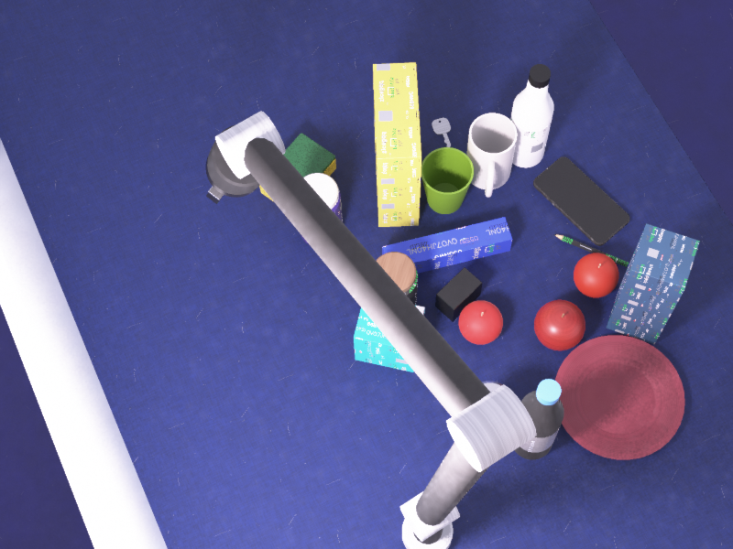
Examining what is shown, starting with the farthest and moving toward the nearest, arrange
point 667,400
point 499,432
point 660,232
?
point 667,400
point 660,232
point 499,432

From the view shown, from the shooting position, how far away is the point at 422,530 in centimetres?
167.4

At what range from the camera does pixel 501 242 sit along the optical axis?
196.4cm

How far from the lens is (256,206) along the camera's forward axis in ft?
6.689

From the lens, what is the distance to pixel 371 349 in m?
1.881

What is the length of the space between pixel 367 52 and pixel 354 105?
0.332 feet

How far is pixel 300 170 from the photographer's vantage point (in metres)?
2.017

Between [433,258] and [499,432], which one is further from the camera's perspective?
[433,258]

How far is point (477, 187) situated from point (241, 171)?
686mm

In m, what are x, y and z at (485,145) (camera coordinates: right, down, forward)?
(0.185, -0.200, 2.053)

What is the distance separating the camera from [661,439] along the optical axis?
187.0 cm

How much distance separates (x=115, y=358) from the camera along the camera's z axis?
6.386ft

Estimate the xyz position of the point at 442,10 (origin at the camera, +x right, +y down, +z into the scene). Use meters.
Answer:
(0.124, -0.435, 2.171)

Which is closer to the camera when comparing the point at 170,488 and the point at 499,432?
the point at 499,432

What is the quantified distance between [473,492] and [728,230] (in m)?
0.570

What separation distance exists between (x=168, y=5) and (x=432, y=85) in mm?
463

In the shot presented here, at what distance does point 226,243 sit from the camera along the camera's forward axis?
6.611ft
